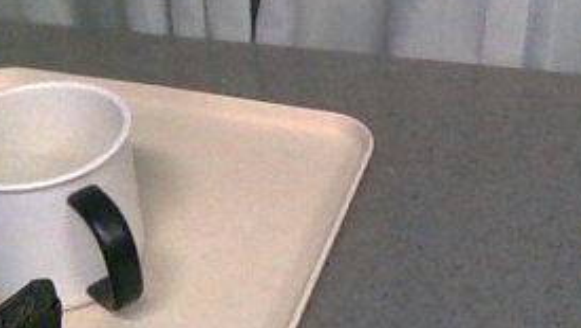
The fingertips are 23.7 centimetres off the table.
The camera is 31.0 centimetres above the table.
